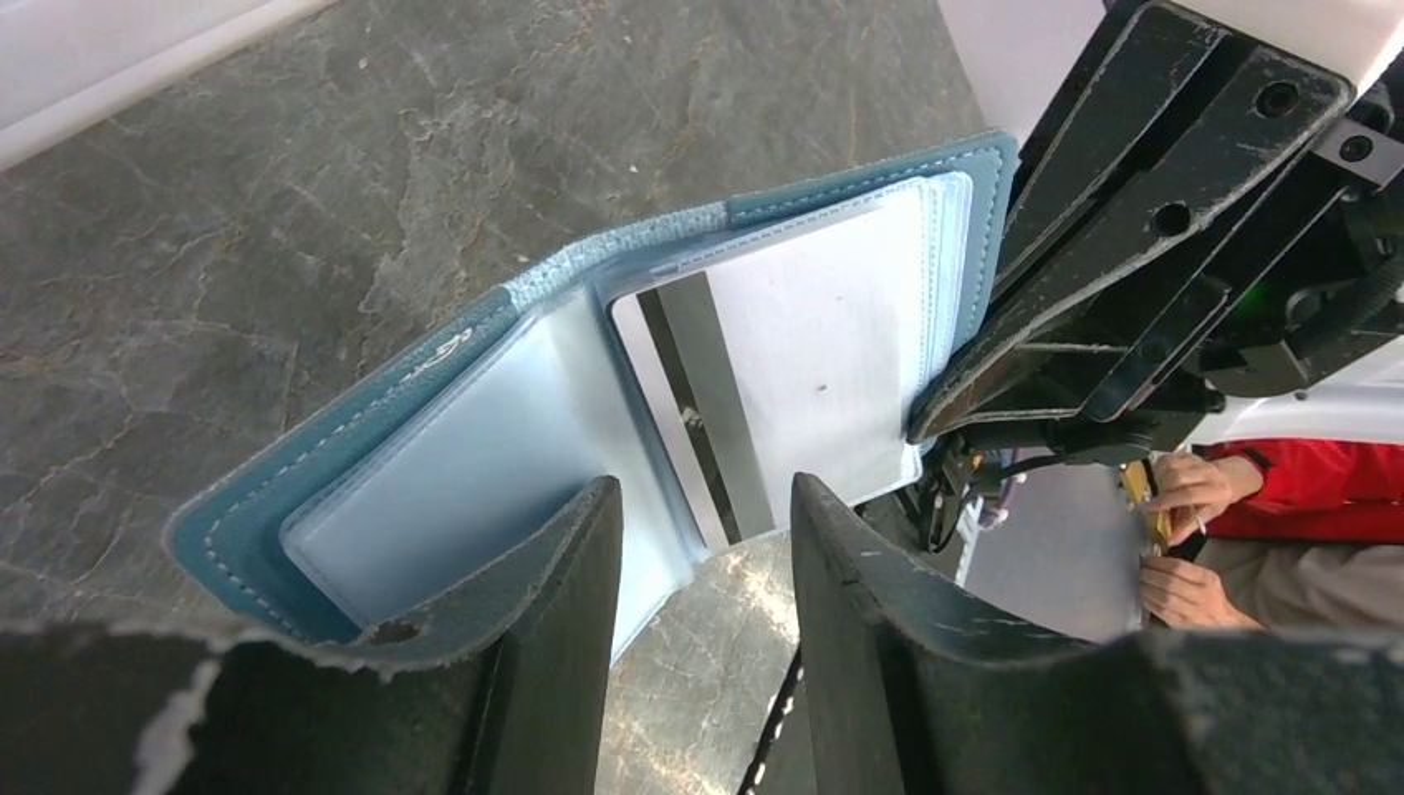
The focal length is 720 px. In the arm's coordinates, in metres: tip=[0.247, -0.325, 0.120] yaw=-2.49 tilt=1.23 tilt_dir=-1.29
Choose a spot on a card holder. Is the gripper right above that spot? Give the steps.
Card holder: pixel (230, 525)
Spot straight below the gripper: (647, 493)
Offset right in the picture: about -0.082 m
Offset up in the picture: about -0.008 m
Picture right, in the arm's axes = (cos(yaw), sin(yaw)) = (cos(-2.49), sin(-2.49)) = (-0.795, -0.606)
Picture up, in the arm's axes = (-sin(yaw), cos(yaw)) = (0.606, -0.795)
Move = offset right * picture right + offset up * picture up = -0.082 * (-0.795, -0.606) + (-0.008) * (0.606, -0.795) = (0.060, 0.056) m
Goal = tip + move = (0.247, -0.325) + (0.060, 0.056) = (0.307, -0.269) m
Distance to move = sqrt(0.060^2 + 0.056^2) = 0.082 m
Lined up (within 0.02 m)? 0.082 >= 0.02, so no
